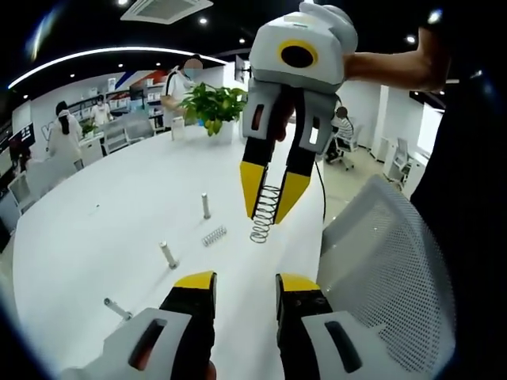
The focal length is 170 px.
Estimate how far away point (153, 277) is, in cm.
22.0
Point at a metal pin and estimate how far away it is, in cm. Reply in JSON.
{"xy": [173, 264], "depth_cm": 23.9}
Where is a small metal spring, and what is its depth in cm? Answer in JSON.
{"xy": [220, 231], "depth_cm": 31.6}
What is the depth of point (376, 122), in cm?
370.4
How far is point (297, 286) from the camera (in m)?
0.085
